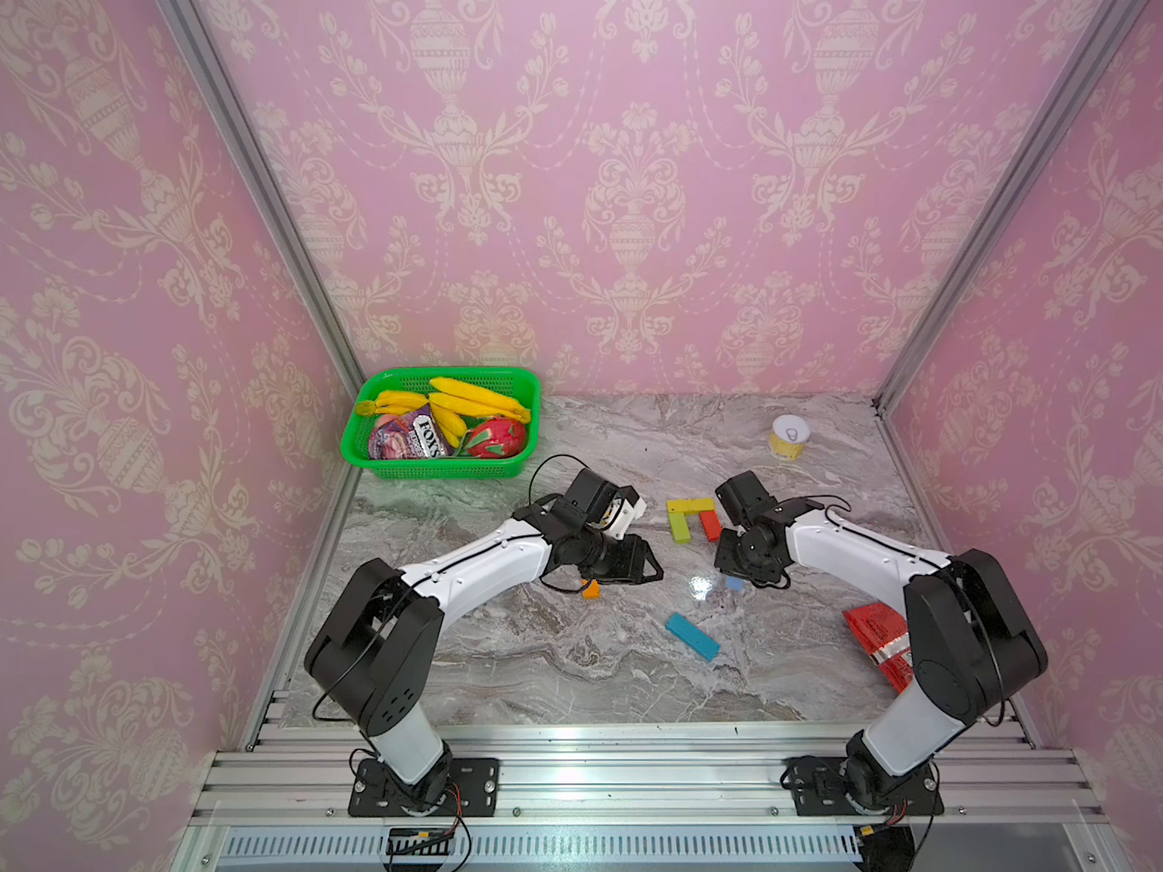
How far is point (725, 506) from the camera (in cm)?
79.0
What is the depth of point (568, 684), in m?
0.847
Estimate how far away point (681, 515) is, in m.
1.030
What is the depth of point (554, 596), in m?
0.938
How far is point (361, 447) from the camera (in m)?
1.076
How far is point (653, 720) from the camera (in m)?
0.813
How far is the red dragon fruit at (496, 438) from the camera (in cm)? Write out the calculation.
Edges: (464, 438), (528, 438)
True size ≈ 12.6 cm
Size in the image = 528 - 464 = 64 px
Focal length ≈ 540 px
Depth = focal length × true size / size in the image = 540 × 12.6 / 64 = 106.3 cm
